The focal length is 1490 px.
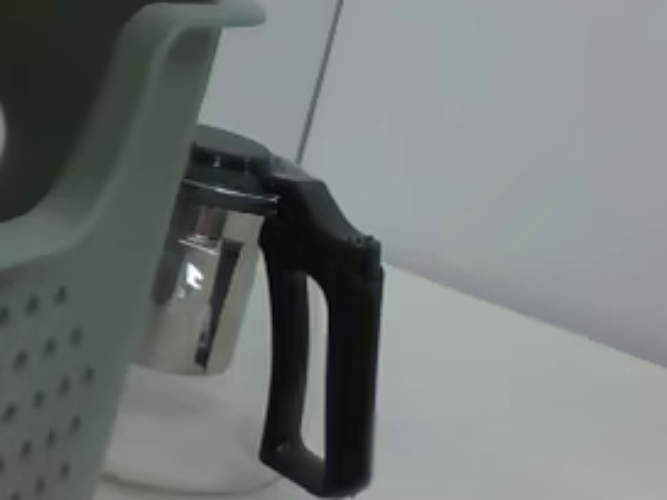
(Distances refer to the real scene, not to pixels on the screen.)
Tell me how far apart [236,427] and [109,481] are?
5.5cm

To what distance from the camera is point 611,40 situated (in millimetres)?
861

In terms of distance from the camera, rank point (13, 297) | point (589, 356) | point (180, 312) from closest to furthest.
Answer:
point (13, 297)
point (180, 312)
point (589, 356)

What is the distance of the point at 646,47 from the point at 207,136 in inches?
15.77

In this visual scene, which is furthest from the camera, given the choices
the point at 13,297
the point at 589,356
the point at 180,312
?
the point at 589,356

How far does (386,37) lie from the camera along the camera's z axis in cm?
90.4

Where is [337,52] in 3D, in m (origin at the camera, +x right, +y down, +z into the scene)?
(0.002, -0.122, 0.916)

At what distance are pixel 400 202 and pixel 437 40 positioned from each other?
0.334 ft

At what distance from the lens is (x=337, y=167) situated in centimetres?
93.0

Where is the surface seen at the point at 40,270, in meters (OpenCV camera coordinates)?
(-0.049, 0.004, 0.247)

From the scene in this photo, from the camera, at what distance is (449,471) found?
62.1 cm

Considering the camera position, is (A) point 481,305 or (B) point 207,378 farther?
(A) point 481,305

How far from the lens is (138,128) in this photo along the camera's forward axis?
0.805ft

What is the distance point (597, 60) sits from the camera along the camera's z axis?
86.5cm

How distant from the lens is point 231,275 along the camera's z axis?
20.40 inches

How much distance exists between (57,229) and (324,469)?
286 millimetres

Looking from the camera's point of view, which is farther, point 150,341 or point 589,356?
point 589,356

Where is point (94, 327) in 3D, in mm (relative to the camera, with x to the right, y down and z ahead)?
(-45, 15, 277)

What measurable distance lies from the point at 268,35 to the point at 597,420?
1.022ft

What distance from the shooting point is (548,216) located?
892 mm

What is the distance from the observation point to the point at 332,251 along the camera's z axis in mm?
491

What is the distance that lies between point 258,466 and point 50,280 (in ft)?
1.000

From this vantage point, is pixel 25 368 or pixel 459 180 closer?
pixel 25 368
